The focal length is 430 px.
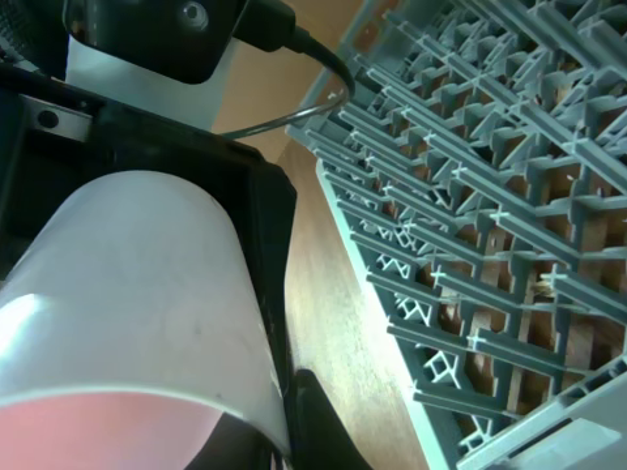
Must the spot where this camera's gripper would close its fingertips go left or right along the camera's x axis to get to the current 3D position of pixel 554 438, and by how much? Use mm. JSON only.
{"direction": "right", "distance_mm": 128}

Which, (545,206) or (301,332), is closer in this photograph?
(545,206)

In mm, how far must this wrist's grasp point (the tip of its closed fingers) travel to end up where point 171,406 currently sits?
36

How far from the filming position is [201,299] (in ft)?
0.28

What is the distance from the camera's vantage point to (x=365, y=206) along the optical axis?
47.0cm

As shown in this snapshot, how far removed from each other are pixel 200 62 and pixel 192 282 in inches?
3.07

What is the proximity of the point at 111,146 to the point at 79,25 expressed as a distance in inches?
1.59

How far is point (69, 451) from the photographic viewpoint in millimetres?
95

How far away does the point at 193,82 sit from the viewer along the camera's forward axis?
0.446ft

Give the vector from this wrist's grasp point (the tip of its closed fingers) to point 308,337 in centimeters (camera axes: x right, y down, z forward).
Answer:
(0.1, 10.0, 46.6)

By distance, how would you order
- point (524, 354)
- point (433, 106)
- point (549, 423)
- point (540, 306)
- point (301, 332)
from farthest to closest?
1. point (301, 332)
2. point (433, 106)
3. point (540, 306)
4. point (524, 354)
5. point (549, 423)

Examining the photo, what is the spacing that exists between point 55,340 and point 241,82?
0.74m

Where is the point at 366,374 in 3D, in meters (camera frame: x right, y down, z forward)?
(0.054, 0.145, 0.448)

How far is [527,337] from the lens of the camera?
1.045ft

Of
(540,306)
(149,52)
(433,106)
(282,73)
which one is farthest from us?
(282,73)

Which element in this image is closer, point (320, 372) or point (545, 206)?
point (545, 206)

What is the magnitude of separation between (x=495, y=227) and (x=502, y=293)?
0.259 feet

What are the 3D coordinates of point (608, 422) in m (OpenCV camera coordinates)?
(0.129, 0.082, 0.195)

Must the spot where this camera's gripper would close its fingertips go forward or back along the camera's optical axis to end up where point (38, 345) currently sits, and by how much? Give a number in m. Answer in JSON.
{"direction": "back", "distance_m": 0.030}

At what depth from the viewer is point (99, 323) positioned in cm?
7.0

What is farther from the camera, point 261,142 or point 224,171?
point 261,142

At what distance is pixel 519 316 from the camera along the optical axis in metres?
0.32

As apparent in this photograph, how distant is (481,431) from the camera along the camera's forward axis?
0.30m

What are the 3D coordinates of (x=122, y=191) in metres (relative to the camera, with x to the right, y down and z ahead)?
(-0.051, -0.012, 0.108)

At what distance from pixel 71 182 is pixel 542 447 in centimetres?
25.0

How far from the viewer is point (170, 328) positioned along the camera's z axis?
0.07 meters

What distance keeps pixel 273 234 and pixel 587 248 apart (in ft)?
0.85
